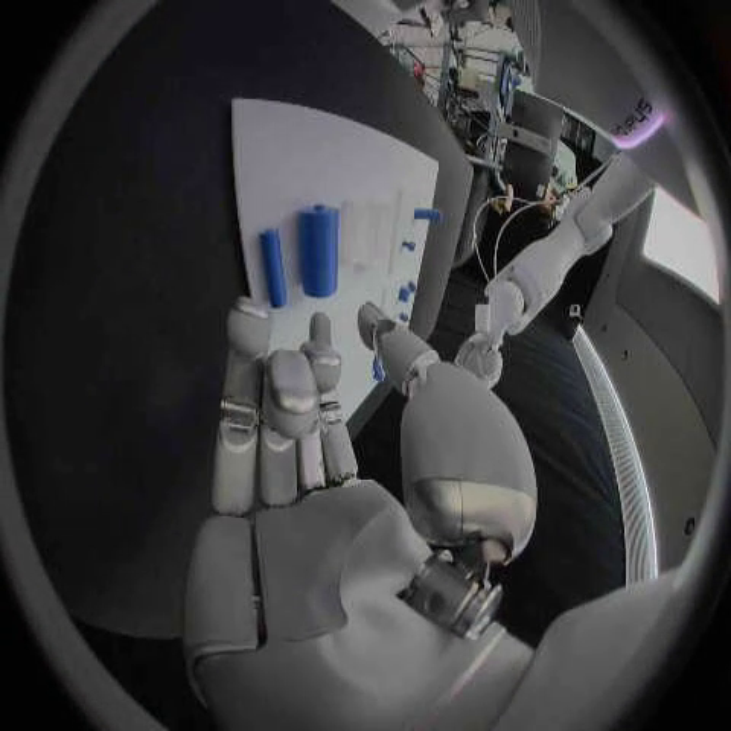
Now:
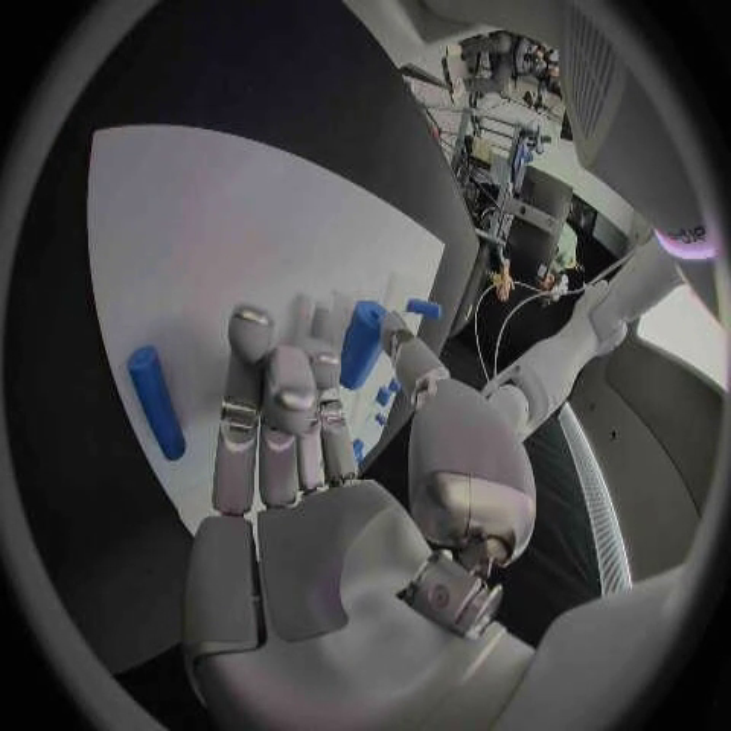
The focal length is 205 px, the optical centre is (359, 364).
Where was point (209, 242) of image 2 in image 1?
[299, 162]
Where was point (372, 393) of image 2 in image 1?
[394, 292]
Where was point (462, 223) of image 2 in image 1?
[452, 148]
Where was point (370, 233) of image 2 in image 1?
[383, 159]
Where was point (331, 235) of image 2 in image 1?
[360, 160]
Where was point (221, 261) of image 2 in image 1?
[305, 173]
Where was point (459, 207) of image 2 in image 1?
[447, 135]
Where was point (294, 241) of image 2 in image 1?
[341, 163]
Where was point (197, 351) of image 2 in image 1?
[290, 228]
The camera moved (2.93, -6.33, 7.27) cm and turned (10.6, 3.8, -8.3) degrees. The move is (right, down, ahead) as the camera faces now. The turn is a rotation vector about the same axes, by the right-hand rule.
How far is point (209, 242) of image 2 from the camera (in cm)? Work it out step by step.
Same point in image 1: (299, 162)
Lens distortion: too large to triangulate
Estimated depth ~ 7.2 cm
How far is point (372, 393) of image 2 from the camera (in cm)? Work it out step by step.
Same point in image 1: (394, 292)
Lens distortion: too large to triangulate
Estimated depth ~ 30.2 cm
